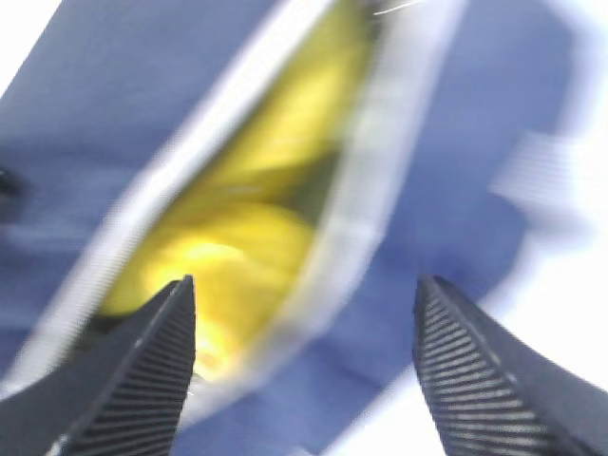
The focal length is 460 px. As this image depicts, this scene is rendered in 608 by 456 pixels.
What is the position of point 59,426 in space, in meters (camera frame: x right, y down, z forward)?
(-0.033, 0.028, 0.062)

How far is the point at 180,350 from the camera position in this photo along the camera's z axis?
10.7 centimetres

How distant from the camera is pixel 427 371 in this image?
0.356ft

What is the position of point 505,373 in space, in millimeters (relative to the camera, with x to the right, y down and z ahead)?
(32, 26, 76)

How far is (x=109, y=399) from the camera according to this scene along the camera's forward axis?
0.233 feet

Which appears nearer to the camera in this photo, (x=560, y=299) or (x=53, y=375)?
(x=53, y=375)

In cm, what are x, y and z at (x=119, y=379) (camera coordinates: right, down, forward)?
(-3.0, 2.7, 7.5)

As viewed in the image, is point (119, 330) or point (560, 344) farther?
point (560, 344)

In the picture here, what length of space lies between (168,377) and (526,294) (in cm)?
18.6

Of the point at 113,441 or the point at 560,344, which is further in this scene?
the point at 560,344

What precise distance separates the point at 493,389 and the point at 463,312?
2.3 centimetres

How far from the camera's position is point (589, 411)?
6.5 cm

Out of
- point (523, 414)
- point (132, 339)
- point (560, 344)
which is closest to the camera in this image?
point (523, 414)

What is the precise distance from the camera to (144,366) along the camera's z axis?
0.087m

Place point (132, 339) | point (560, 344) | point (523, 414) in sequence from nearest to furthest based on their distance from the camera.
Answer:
point (523, 414), point (132, 339), point (560, 344)

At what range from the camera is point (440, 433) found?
0.339 ft

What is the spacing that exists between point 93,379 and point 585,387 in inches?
3.04

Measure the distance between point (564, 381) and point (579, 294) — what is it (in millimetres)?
166

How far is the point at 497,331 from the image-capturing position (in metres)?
0.092

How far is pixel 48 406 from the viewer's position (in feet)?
0.221

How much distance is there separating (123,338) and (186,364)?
0.090ft

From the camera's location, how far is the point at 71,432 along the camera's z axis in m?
0.061
